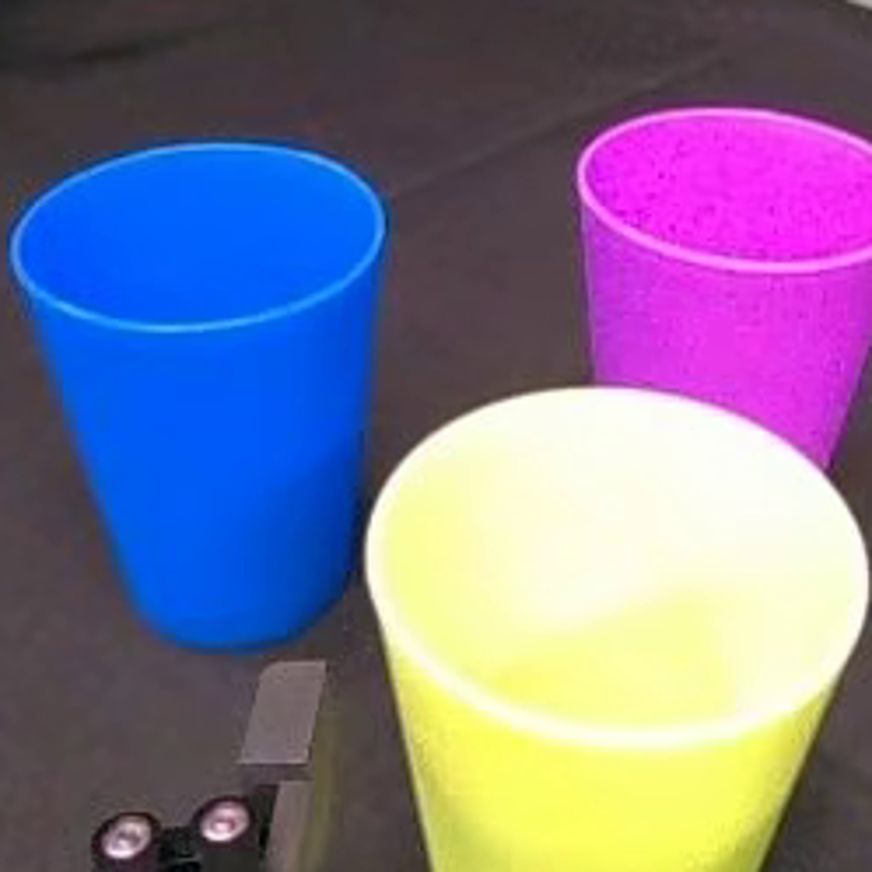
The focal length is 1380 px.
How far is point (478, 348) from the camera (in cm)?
35.3
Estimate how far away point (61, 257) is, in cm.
24.9
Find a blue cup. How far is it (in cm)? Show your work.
Location: (197, 278)
Endpoints: (199, 145), (199, 646)
Size in the image = 646 - 145 = 501 px
Real size: about 9.5 cm
Distance = focal length * real size / size in the image = 1380 * 9.5 / 501 = 26.2 cm
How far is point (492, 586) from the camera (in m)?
0.20
